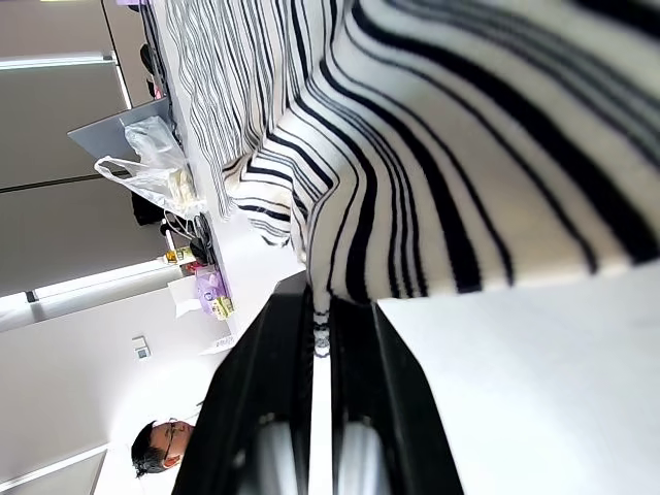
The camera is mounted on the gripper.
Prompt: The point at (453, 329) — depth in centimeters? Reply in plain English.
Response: Estimated at 9.9 cm.

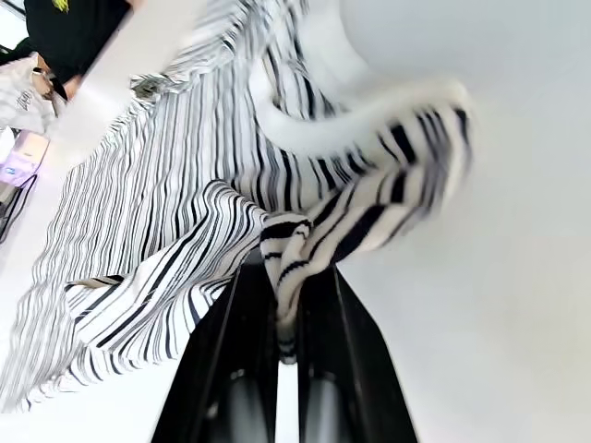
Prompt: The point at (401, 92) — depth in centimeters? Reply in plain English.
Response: Estimated at 13.5 cm.

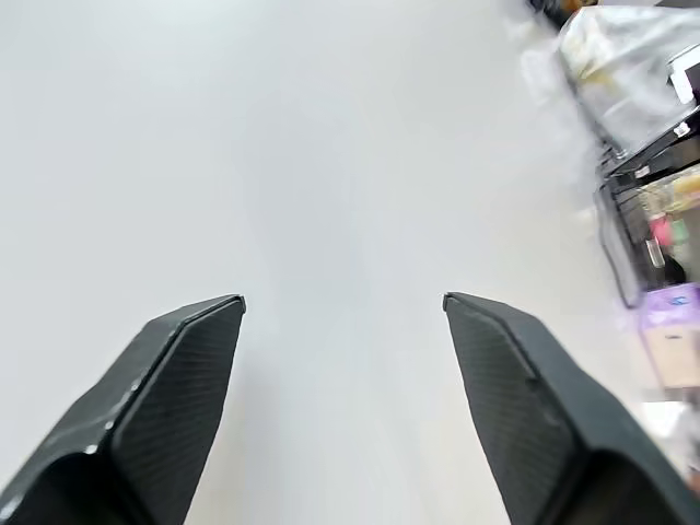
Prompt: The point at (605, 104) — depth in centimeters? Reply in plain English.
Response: Estimated at 57.3 cm.

